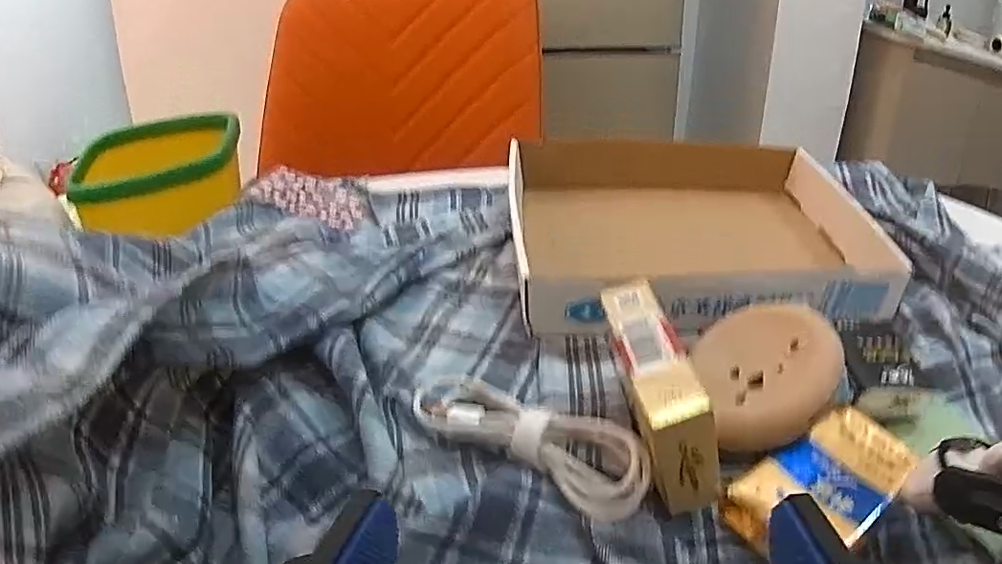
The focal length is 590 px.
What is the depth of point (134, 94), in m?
1.236
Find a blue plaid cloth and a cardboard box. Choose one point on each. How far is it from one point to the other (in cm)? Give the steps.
Blue plaid cloth: pixel (88, 431), depth ≈ 16.6 cm
Cardboard box: pixel (673, 410), depth ≈ 19.9 cm
Gap across the image ≈ 22.1 cm
Depth gap = 19.9 - 16.6 = 3.3 cm
Total distance = sqrt(gap across the image^2 + depth gap^2) = sqrt(22.1^2 + 3.3^2) = 22.3 cm
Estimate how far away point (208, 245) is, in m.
0.327
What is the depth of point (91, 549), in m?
0.136
